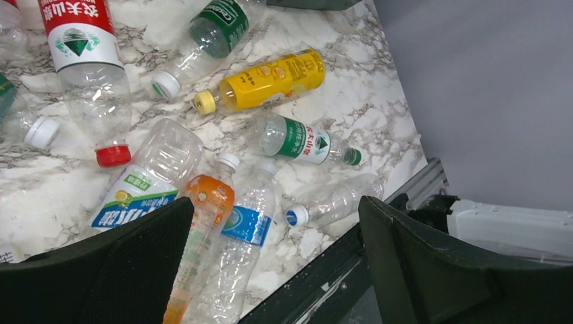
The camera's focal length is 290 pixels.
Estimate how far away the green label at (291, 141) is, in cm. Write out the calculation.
True span ≈ 5.5 cm
Endpoints: (289, 157), (296, 121)
Apparent span = √((296 - 289)² + (157 - 121)²) = 37 px
Distance = focal length · true span / apparent span = 290 · 5.5 / 37 = 43.1 cm
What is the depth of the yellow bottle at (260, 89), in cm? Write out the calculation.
True span ≈ 5.4 cm
Endpoints: (253, 67), (265, 103)
Apparent span = √((265 - 253)² + (103 - 67)²) = 38 px
Distance = focal length · true span / apparent span = 290 · 5.4 / 38 = 41.2 cm
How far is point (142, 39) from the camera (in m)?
0.38
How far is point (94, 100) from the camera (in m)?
0.30
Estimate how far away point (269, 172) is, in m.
0.42
